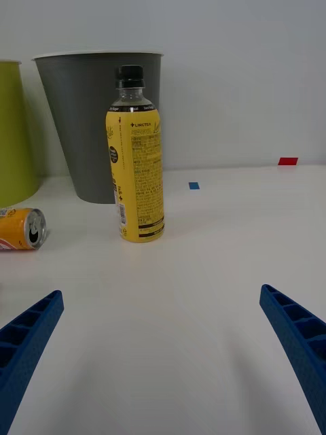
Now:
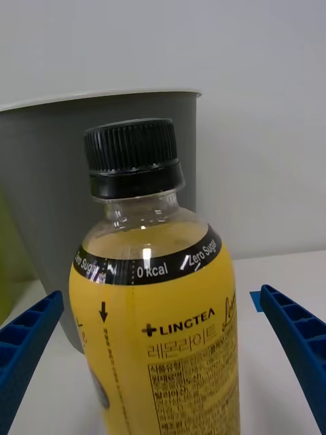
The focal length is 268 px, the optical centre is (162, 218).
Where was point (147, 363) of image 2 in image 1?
[131, 136]
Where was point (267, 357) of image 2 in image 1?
[189, 204]
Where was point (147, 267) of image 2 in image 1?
[132, 108]
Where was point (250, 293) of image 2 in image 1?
[190, 184]
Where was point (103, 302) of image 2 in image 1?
[120, 116]
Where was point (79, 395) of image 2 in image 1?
[90, 214]
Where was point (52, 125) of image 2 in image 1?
[90, 64]
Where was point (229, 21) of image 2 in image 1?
[190, 6]
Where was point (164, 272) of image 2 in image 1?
[137, 109]
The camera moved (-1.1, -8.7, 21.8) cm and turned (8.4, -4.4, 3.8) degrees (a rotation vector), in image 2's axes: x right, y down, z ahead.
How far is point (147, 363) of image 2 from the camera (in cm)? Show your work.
Match in image 1: (131, 136)
Lens distortion: small
Corrected for the turn = (131, 136) rotated by (-8.4, 4.4, -3.8) degrees = (149, 179)
Disparity in y = 179 - 363 = -184 px
Pixels from centre = 179 - 218 = -39 px
Depth = (focal length * move down - pixels from centre * move ahead) / disparity = (268 * (-8.7) - (-39) * 21.8) / (-184) = (-2331.6 - (-850.2)) / (-184) = -1481.4 / (-184) = 8.1 cm
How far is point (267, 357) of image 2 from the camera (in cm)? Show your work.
Match in image 1: (189, 204)
Lens distortion: small
Corrected for the turn = (189, 204) rotated by (-8.4, 4.4, -3.8) degrees = (210, 241)
Disparity in y = 241 - 357 = -116 px
Pixels from centre = 241 - 218 = 23 px
Depth = (focal length * move down - pixels from centre * move ahead) / disparity = (268 * (-8.7) - 23 * 21.8) / (-116) = (-2331.6 - 501.4) / (-116) = -2833 / (-116) = 24.4 cm
